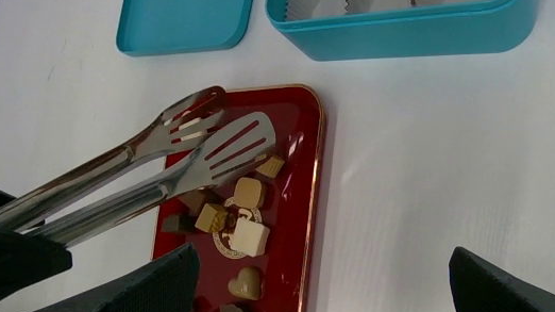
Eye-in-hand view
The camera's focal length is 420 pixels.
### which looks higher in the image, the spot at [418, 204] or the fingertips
the spot at [418, 204]

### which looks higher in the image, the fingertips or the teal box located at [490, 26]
the teal box located at [490, 26]

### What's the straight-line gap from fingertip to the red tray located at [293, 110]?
~22.9 cm

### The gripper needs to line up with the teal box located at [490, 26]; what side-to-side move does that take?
10.0 cm right

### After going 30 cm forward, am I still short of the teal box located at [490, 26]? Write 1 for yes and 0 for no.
0

